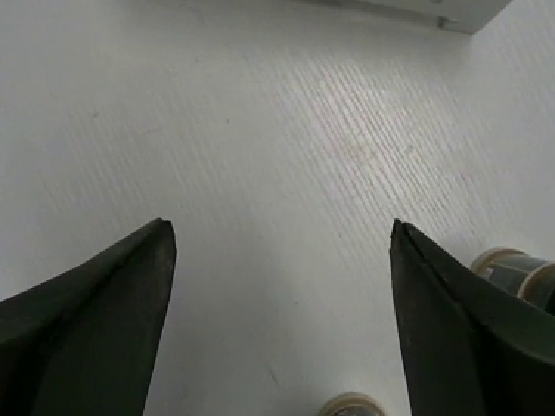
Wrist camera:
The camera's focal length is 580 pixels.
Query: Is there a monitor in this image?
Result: no
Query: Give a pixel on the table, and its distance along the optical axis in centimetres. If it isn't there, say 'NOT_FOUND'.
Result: <278, 146>, 31.5 centimeters
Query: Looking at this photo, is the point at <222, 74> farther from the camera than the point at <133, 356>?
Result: yes
